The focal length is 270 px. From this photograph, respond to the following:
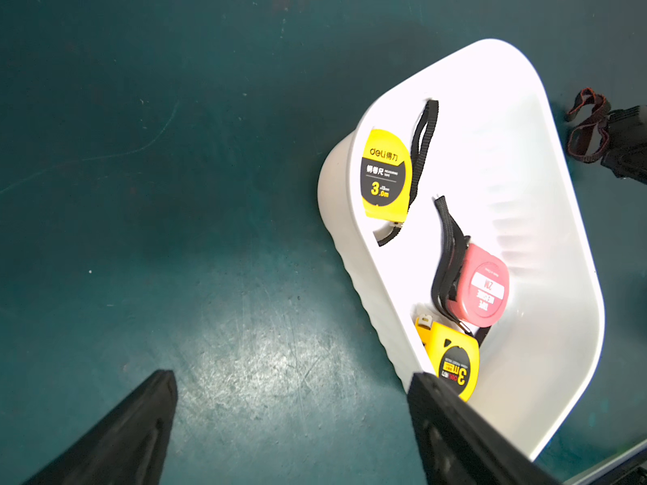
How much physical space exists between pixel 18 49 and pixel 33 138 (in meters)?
0.040

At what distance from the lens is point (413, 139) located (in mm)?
221

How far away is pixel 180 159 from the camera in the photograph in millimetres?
149

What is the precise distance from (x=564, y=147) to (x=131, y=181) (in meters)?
0.401

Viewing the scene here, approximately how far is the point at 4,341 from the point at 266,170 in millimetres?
160

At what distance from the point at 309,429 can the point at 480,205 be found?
22.1 centimetres

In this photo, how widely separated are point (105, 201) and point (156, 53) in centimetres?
8.3

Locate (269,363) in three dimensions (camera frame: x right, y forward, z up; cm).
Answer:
(-3.7, 18.1, -7.6)

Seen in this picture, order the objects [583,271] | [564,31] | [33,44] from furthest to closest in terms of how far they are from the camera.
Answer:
[564,31] > [583,271] > [33,44]

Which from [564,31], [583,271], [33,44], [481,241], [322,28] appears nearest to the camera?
[33,44]

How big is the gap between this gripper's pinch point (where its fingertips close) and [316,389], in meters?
0.114

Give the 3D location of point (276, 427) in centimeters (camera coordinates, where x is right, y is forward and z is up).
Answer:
(-3.3, 18.6, -11.8)

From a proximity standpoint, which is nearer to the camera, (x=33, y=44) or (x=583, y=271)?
(x=33, y=44)

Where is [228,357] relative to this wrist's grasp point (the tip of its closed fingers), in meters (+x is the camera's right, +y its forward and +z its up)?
(-0.050, 0.073, -0.020)

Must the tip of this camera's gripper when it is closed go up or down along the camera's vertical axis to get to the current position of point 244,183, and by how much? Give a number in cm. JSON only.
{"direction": "up", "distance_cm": 8.3}

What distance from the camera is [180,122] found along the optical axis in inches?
5.84

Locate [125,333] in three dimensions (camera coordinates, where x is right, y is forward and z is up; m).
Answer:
(-0.112, 0.142, -0.048)

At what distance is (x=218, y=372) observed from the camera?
166 mm

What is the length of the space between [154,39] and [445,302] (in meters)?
0.260

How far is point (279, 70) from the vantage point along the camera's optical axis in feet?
0.566

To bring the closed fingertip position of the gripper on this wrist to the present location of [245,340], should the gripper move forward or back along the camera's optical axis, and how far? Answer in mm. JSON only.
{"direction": "forward", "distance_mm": 77}

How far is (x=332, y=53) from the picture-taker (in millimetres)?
188

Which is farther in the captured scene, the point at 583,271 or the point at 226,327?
the point at 583,271

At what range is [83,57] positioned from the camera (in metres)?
0.126

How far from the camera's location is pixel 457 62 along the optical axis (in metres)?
0.166

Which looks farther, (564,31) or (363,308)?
(564,31)

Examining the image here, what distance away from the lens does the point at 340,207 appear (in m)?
0.148
